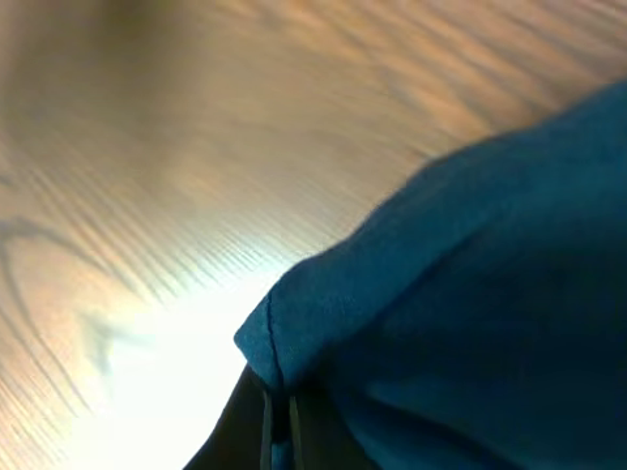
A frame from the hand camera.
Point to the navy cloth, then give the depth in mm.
(490, 261), 216 millimeters
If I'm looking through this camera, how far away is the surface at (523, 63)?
211 millimeters
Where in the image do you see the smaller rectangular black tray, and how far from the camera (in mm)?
No smaller rectangular black tray in view, so I can't say.
